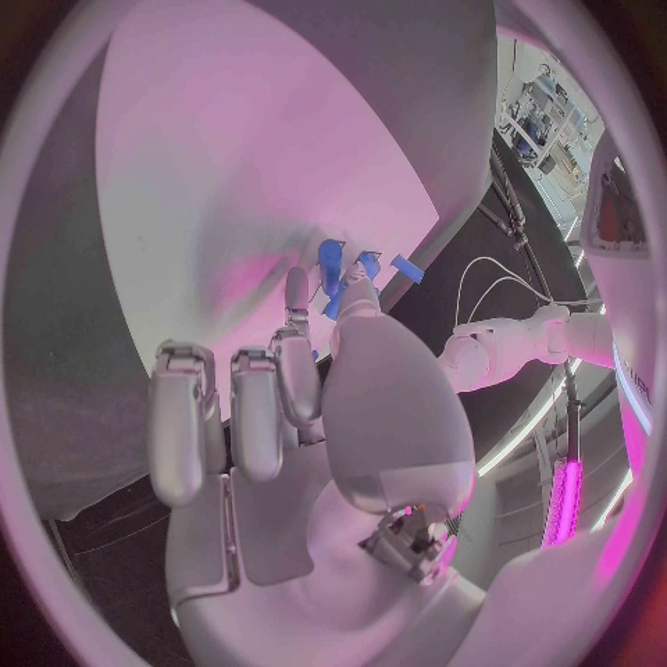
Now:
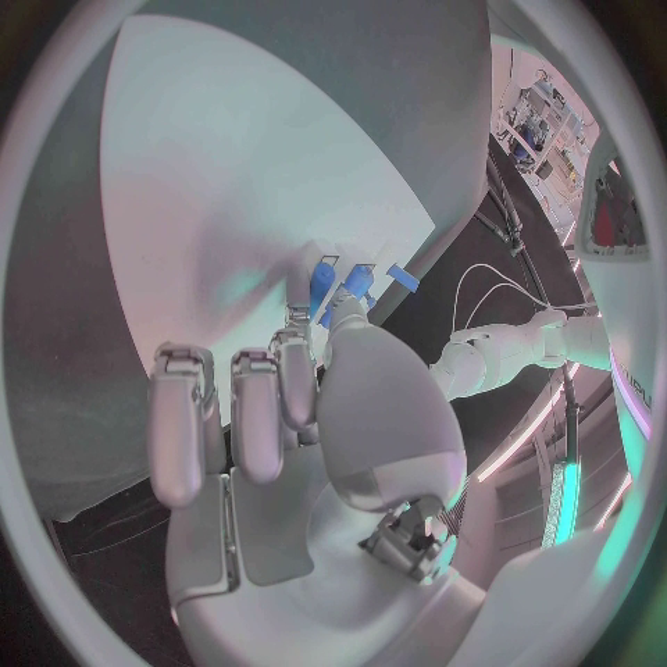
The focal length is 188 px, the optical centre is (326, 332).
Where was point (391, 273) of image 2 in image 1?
[395, 263]
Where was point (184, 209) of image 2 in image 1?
[180, 190]
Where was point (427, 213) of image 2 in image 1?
[432, 202]
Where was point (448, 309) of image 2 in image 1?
[450, 301]
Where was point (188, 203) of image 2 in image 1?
[184, 184]
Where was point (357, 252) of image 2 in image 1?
[363, 239]
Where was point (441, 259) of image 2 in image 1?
[444, 251]
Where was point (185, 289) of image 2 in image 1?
[182, 278]
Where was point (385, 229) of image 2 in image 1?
[391, 218]
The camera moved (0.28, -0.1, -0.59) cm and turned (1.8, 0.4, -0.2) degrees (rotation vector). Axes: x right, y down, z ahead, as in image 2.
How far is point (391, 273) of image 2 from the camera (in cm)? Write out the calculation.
Same point in image 1: (395, 263)
Lens distortion: too large to triangulate
Depth ≈ 25.3 cm
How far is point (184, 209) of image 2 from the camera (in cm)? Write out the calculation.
Same point in image 1: (180, 190)
Lens distortion: too large to triangulate
Depth ≈ 5.3 cm
